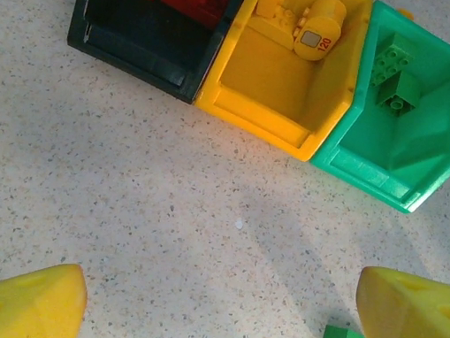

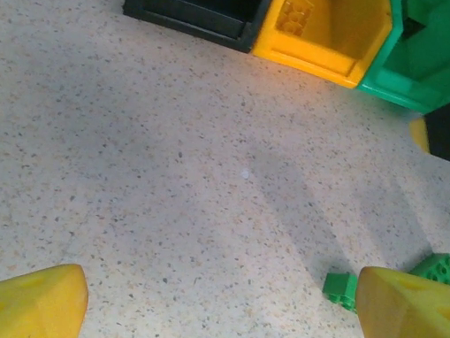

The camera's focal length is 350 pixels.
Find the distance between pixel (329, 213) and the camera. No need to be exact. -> about 14 inches
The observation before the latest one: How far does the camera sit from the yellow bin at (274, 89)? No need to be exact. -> about 15 inches
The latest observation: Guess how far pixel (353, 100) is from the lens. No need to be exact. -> about 16 inches
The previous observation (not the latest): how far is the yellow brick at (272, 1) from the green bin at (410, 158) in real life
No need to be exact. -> about 9 inches
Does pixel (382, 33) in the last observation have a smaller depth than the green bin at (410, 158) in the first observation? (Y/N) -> Y
